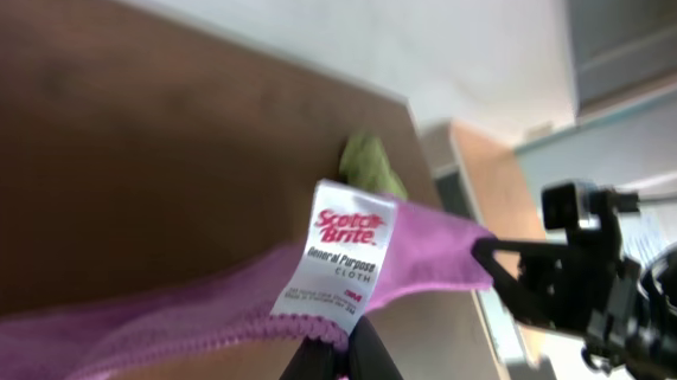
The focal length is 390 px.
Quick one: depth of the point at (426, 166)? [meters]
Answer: about 0.944 metres
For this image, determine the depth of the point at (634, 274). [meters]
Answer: about 0.281 metres
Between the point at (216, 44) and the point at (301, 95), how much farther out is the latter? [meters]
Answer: about 0.122 metres
